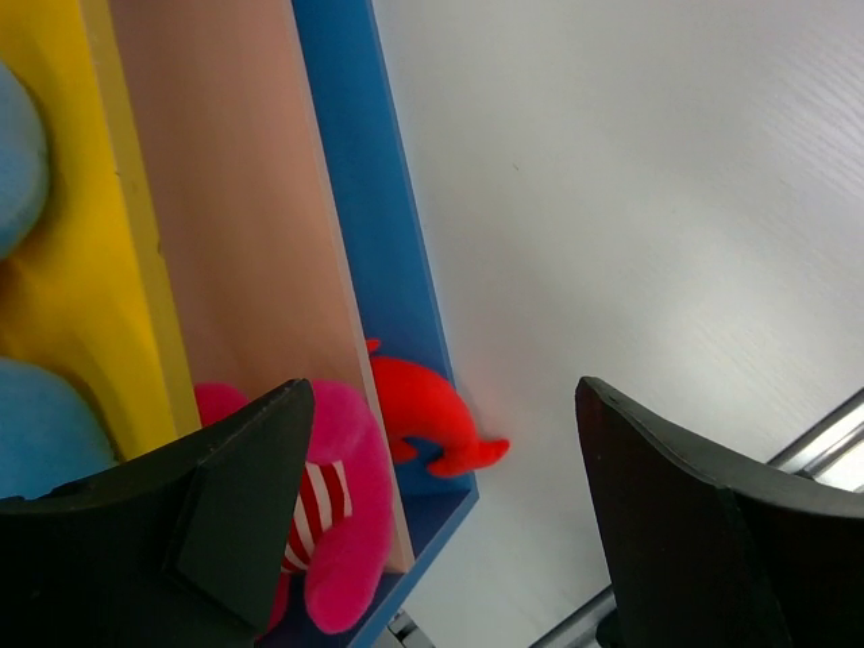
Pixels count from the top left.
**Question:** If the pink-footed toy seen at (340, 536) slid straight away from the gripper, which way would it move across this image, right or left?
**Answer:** left

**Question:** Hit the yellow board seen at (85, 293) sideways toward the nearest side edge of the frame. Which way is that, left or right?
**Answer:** left

